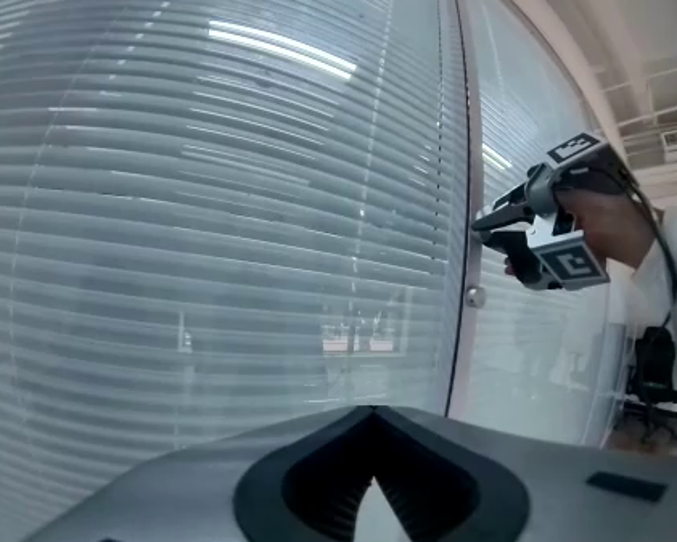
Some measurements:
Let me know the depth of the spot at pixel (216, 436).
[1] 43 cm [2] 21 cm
[2]
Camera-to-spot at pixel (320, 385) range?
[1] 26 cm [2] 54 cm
[1]
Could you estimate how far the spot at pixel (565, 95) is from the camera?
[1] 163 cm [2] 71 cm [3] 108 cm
[2]
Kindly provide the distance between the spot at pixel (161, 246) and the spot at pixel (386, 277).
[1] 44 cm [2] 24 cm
[2]
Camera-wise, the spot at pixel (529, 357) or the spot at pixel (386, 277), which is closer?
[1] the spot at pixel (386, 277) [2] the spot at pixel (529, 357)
[1]
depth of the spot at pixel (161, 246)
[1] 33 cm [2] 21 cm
[2]
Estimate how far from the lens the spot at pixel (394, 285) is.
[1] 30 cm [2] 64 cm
[1]
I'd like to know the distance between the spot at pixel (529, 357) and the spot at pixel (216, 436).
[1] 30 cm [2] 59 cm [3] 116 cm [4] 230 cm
[2]
